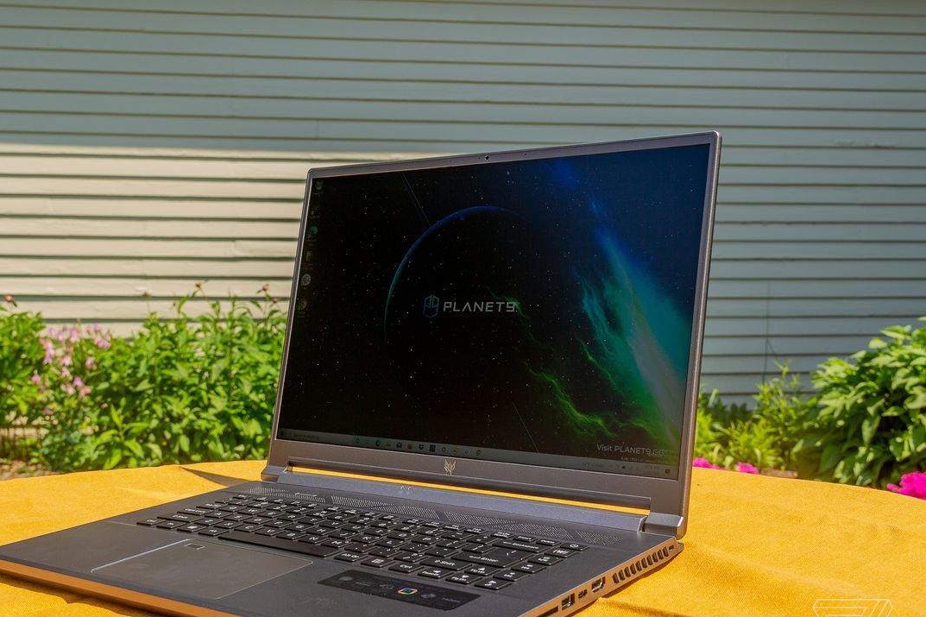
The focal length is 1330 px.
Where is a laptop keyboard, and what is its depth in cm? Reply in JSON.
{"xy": [371, 540], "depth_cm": 80.6}
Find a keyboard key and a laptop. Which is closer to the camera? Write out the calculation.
Keyboard key: at (279, 544), depth ≈ 81.0 cm
Laptop: at (446, 411), depth ≈ 97.2 cm
Compare the depths: 81.0 < 97.2
Closer to the camera: keyboard key
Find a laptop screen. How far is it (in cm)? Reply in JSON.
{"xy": [501, 311], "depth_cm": 95.5}
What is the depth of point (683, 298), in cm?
87.9
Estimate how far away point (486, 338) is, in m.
0.958
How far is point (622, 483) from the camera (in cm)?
88.3
